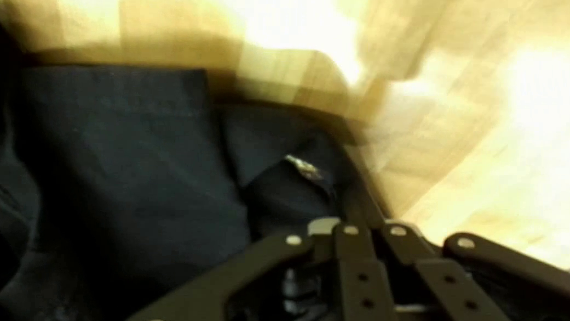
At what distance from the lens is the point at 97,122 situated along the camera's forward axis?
169 millimetres

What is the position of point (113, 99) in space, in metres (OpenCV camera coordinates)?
(-0.070, -0.025, 0.162)

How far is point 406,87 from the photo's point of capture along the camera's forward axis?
0.168 meters

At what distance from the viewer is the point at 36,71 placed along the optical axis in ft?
0.551

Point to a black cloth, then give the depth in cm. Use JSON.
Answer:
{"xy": [133, 160], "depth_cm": 17.3}

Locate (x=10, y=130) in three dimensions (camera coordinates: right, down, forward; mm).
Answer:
(-116, -13, 169)

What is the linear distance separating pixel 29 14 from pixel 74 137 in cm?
5.6

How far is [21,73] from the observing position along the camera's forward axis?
0.172 meters

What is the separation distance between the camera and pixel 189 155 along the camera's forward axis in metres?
0.163

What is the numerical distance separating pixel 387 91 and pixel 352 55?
2.3cm

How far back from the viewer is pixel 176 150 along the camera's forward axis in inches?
6.43

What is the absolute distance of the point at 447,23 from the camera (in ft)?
0.479

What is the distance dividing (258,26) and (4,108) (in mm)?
114

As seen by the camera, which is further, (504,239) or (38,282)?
(504,239)

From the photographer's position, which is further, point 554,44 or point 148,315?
point 554,44

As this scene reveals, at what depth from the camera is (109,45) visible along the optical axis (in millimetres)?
177

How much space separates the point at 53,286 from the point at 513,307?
17.2 cm

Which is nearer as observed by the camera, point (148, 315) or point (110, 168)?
point (148, 315)
